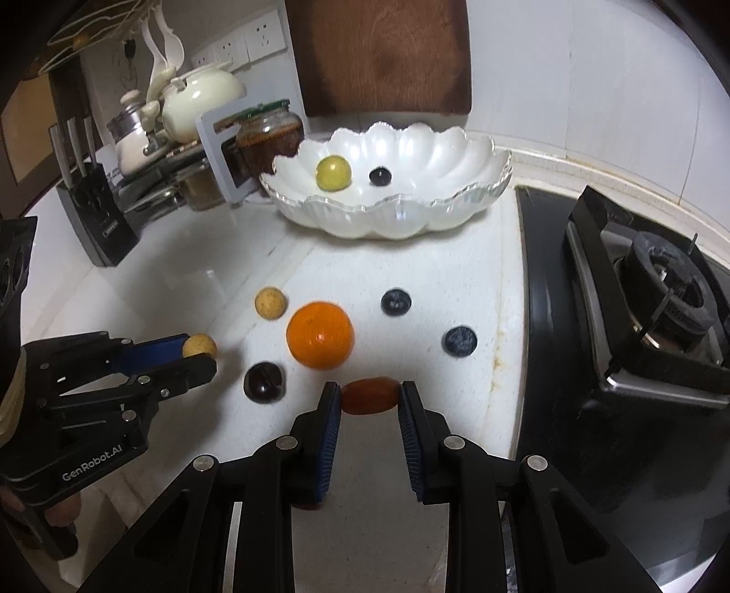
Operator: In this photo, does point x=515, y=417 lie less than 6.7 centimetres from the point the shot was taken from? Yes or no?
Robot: No.
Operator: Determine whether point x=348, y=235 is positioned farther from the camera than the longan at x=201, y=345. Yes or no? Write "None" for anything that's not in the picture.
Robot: Yes.
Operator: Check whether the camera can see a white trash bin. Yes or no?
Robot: No.
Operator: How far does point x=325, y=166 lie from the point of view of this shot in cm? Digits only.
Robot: 32.4
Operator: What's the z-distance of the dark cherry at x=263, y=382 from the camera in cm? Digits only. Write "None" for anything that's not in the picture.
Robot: 16.3
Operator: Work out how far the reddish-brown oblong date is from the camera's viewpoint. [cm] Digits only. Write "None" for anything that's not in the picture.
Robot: 12.0
